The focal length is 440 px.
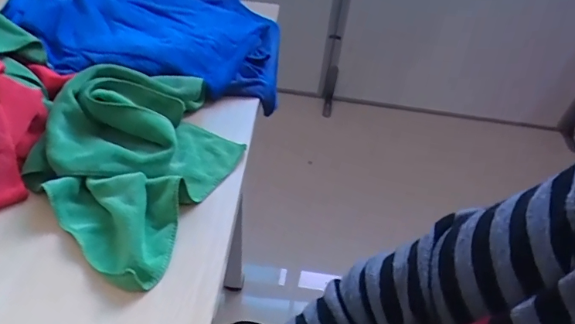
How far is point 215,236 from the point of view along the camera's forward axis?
50.0cm

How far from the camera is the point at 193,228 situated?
1.664ft

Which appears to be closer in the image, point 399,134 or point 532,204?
point 532,204

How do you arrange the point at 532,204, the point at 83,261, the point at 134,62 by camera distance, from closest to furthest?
the point at 532,204 < the point at 83,261 < the point at 134,62

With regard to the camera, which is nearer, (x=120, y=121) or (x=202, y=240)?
(x=202, y=240)

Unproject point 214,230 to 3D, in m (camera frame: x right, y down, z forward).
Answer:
(-0.085, 0.080, 0.506)

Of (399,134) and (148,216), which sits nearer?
(148,216)

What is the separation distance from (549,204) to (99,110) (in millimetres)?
547

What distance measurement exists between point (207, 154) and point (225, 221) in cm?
13.0

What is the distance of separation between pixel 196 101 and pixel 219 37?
18.8 cm

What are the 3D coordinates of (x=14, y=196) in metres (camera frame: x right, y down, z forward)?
(-0.328, 0.042, 0.523)

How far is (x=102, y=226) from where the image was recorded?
496mm

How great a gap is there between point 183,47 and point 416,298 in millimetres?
628

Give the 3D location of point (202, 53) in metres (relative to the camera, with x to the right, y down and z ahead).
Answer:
(-0.149, -0.189, 0.761)

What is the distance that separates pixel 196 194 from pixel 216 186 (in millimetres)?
31

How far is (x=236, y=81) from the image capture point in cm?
73.2

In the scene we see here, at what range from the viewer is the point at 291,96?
7.958 feet

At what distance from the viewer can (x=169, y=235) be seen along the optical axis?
49.5cm

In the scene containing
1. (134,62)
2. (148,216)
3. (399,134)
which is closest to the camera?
(148,216)

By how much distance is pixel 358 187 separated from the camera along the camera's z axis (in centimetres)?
119.3

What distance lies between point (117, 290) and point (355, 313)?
28.2cm

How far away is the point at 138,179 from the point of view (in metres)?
0.511

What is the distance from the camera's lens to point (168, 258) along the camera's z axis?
47.8cm
